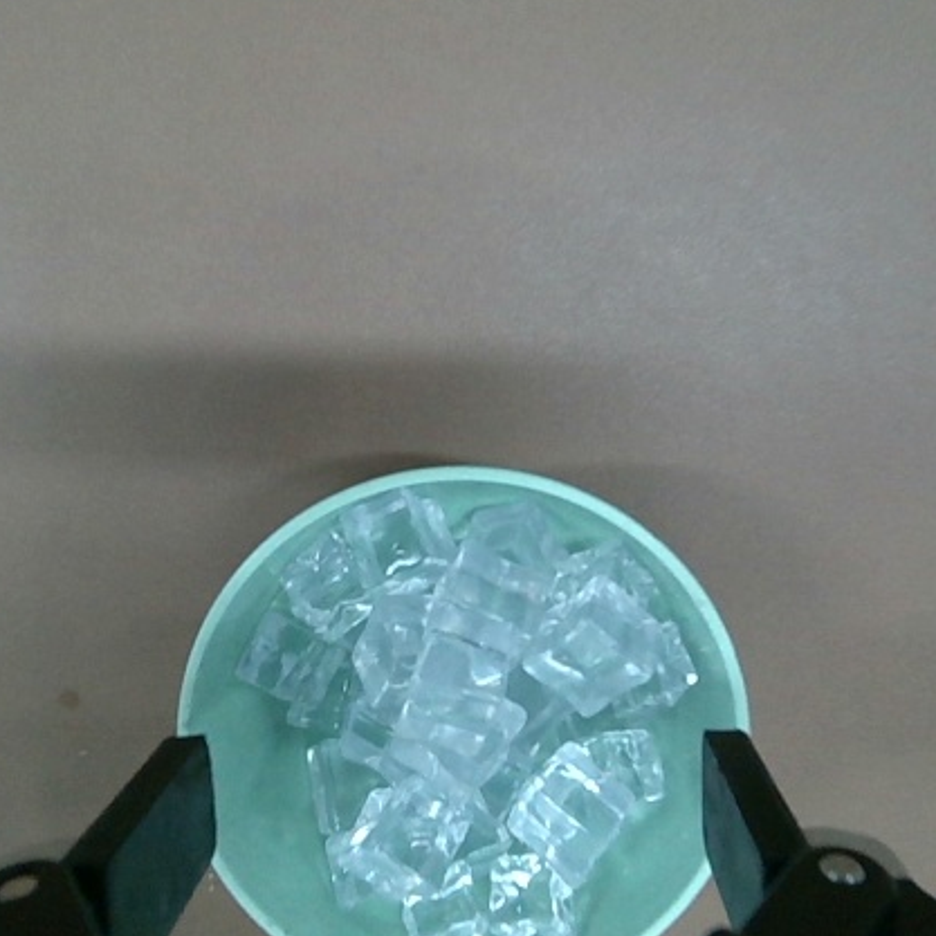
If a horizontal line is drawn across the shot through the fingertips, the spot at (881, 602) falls above it.
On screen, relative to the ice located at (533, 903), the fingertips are higher.
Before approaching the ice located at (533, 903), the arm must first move 1.6 cm to the right and 6.6 cm down.
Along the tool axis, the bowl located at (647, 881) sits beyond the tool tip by 4.5 cm.
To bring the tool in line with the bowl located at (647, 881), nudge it right.
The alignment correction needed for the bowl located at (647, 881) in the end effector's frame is 4.4 cm to the right and 5.7 cm down.
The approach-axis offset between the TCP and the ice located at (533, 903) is 4.9 cm.
